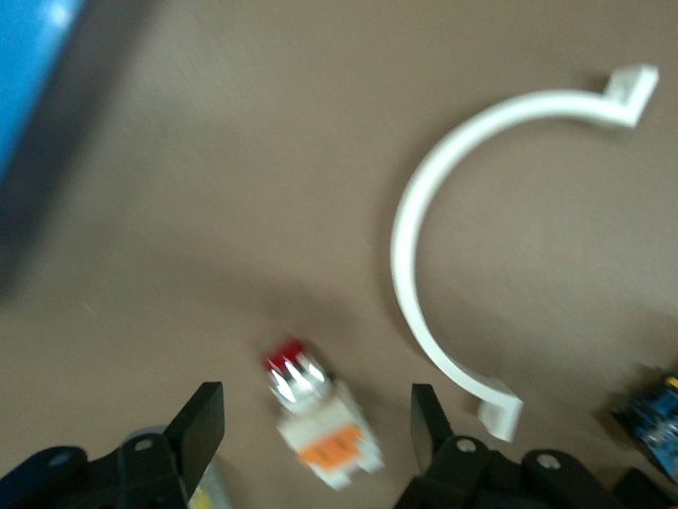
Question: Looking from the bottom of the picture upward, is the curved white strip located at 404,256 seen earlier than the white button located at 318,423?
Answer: no

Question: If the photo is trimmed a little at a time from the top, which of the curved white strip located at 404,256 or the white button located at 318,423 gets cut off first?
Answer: the curved white strip

